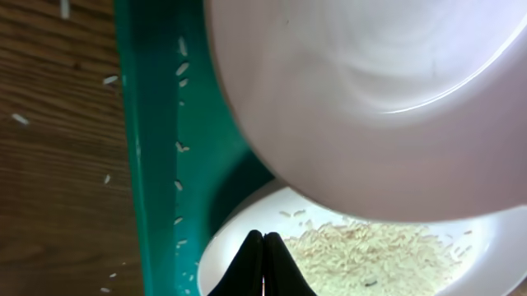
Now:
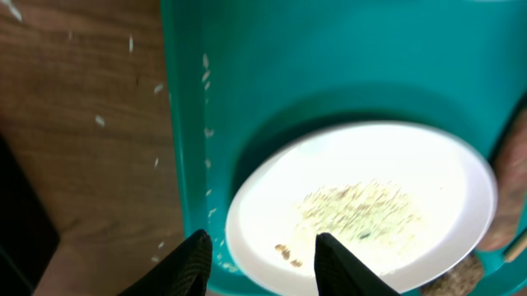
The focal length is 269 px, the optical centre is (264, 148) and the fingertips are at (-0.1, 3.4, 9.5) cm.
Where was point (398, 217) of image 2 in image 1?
[414, 262]
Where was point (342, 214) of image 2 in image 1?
[347, 257]
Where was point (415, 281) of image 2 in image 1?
out of view
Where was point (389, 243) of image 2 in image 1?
[396, 290]
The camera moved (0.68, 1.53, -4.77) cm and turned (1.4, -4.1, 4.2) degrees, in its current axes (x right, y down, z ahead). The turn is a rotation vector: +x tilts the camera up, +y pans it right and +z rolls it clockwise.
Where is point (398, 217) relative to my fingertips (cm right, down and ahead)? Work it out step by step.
In image 1: (414, 262)
Lens distortion: small
Without the rotation = (414, 262) rotated by (-1.4, 4.1, -4.2) degrees = (451, 263)
Parallax in x = 451 - 398 = 53 px
Pixels from centre = 451 - 264 = 187 px
Depth = (focal length * move right - pixels from centre * move ahead) / parallax = (269 * 0.68 - 187 * (-4.77)) / 53 = (182.92 - (-891.99)) / 53 = 1074.91 / 53 = 20.3 cm
Right of the camera: about 10.2 cm
Down from the camera: about 5.3 cm
Offset = (right, down, depth) - fingertips = (10.2, 5.3, 20.3) - (-0.1, 3.4, 9.5) = (10.3, 1.9, 10.8) cm
Between the fingers? no
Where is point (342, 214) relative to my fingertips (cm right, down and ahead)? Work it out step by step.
In image 1: (347, 257)
Lens distortion: small
Without the rotation = (347, 257) rotated by (-1.4, 4.1, -4.2) degrees = (378, 260)
Parallax in y = 260 - 214 = 46 px
Pixels from centre = 260 - 148 = 112 px
Depth = (focal length * move down - pixels from centre * move ahead) / parallax = (269 * 1.53 - 112 * (-4.77)) / 46 = (411.57 - (-534.24)) / 46 = 945.81 / 46 = 20.6 cm
Right of the camera = (x - centre x) * depth / focal length = (342 - 264) * 20.6 / 269 = 6.0 cm
Down from the camera = (y - centre y) * depth / focal length = (214 - 148) * 20.6 / 269 = 5.1 cm
Offset = (right, down, depth) - fingertips = (6.0, 5.1, 20.6) - (-0.1, 3.4, 9.5) = (6.1, 1.7, 11.1) cm
Between the fingers? no
